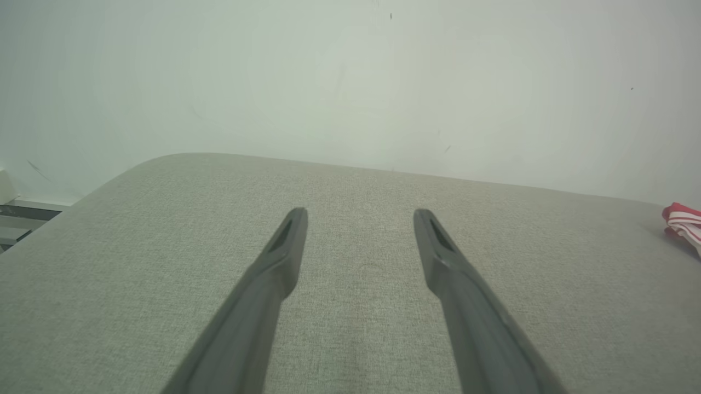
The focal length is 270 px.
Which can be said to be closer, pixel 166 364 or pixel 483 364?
pixel 483 364

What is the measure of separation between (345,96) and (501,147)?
1.265 feet

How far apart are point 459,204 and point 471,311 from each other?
32.4 centimetres

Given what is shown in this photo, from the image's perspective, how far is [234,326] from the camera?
0.204ft

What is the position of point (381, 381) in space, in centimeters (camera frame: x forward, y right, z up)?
(17.2, 2.0, -11.4)

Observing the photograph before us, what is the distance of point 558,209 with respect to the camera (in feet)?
1.309

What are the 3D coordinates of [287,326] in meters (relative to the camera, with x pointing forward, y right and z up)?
(0.193, -0.047, -0.088)

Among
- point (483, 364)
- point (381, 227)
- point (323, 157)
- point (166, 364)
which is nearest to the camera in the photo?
point (483, 364)

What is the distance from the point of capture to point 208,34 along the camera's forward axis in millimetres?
496

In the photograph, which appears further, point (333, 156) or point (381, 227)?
point (333, 156)

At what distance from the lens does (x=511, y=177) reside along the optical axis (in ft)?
2.181

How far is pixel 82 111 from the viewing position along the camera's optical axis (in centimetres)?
55.8

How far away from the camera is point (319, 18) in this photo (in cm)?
49.1

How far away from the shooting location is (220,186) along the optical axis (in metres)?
0.346

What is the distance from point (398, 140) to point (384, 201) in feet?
1.026

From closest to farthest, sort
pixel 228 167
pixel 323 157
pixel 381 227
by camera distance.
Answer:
pixel 381 227 → pixel 228 167 → pixel 323 157

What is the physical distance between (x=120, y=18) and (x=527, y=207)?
31.26 inches

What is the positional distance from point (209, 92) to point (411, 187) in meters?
0.468

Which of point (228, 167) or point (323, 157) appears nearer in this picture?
point (228, 167)

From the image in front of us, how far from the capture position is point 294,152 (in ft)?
2.049

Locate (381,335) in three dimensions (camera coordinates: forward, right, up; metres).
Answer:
(0.196, 0.023, -0.095)

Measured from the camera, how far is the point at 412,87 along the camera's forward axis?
1.822ft

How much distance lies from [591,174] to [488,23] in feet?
1.560
